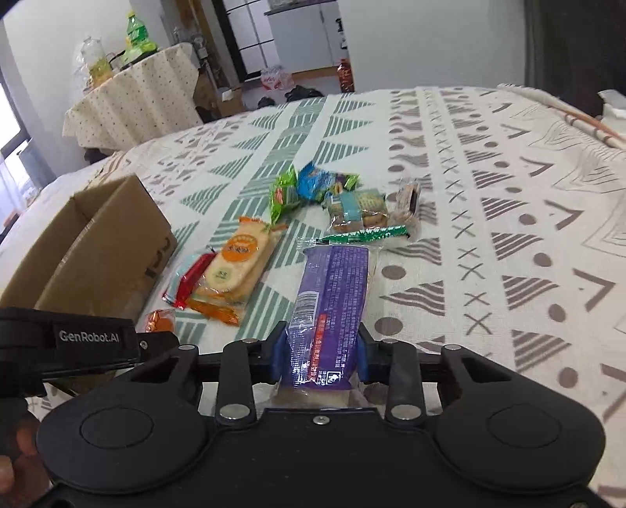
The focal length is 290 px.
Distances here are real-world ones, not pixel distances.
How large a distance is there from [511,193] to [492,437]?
254 mm

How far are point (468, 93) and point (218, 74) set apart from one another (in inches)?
126.02

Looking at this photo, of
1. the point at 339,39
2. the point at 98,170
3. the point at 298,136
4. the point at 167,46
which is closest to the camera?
the point at 298,136

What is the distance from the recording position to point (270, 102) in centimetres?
184.9

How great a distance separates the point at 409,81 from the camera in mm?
1227

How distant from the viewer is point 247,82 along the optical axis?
2.817 m

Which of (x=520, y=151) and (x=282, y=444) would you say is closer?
(x=282, y=444)

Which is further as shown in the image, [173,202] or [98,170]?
[98,170]

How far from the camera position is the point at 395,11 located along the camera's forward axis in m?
0.951

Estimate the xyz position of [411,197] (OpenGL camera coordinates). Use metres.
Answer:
(0.077, 0.050, -0.237)

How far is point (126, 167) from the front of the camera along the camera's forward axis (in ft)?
1.932

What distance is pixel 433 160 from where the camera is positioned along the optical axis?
0.293 m

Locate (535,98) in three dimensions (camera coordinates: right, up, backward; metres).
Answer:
(0.371, 0.272, -0.345)

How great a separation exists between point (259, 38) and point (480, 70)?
2.449 m

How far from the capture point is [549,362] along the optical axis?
12.5cm

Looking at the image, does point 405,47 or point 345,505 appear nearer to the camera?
point 345,505

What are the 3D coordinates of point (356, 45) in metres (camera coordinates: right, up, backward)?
(0.173, 1.034, -1.152)

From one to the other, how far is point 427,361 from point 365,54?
151.5 centimetres

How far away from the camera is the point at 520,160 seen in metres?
0.254

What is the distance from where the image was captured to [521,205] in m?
0.214

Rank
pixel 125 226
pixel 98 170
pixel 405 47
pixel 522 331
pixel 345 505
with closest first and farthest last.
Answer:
pixel 345 505, pixel 522 331, pixel 125 226, pixel 98 170, pixel 405 47

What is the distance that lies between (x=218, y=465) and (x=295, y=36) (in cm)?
277.6

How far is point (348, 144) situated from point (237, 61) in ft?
10.692
